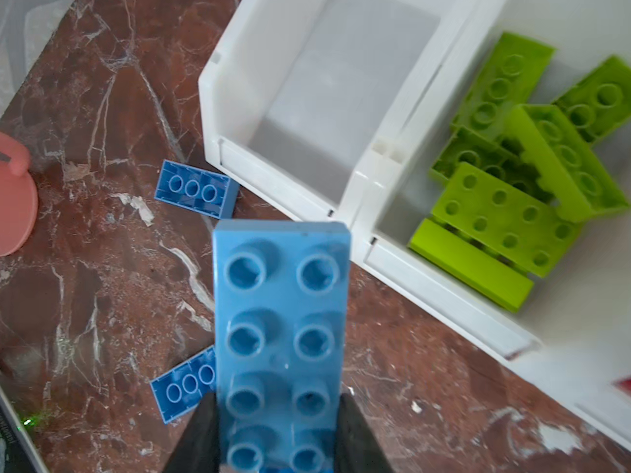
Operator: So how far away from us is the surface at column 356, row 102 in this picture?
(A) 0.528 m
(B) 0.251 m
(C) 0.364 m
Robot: (B) 0.251 m
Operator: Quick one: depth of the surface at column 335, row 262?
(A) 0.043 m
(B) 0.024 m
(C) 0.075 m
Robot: (C) 0.075 m
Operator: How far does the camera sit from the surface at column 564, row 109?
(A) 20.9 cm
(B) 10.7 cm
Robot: (A) 20.9 cm
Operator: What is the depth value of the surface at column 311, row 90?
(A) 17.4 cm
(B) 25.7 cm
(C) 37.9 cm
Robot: (B) 25.7 cm
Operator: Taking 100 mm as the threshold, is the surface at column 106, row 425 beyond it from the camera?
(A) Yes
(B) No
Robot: (A) Yes
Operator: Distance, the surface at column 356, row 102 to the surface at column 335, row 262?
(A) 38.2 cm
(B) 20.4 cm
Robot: (B) 20.4 cm
